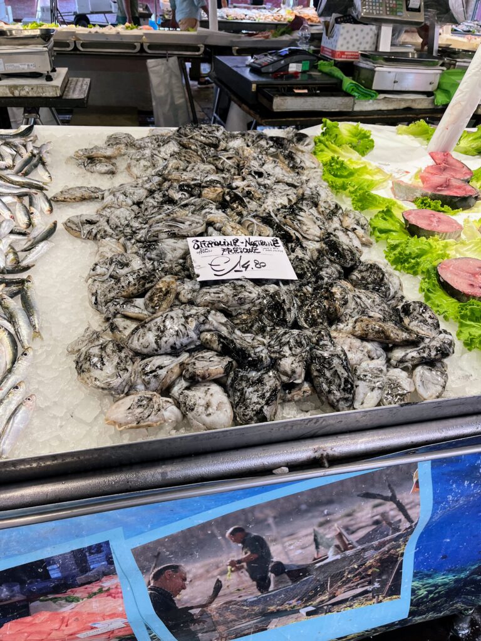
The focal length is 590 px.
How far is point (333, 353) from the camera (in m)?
1.011
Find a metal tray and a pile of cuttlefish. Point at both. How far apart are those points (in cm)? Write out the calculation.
Metal tray: pixel (401, 58), depth: about 195.1 cm
Pile of cuttlefish: pixel (240, 317), depth: about 106.2 cm
Gap in the image plane: about 101.2 cm
Depth gap = 195.1 - 106.2 = 88.9 cm
Straight-line distance = sqrt(gap in the image plane^2 + depth gap^2) = sqrt(101.2^2 + 88.9^2) = 134.7 cm
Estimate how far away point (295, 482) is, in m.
0.903
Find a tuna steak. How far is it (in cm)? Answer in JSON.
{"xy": [431, 223], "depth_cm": 133.6}
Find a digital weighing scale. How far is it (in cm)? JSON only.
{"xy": [398, 71], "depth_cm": 193.1}
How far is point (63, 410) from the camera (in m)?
0.985
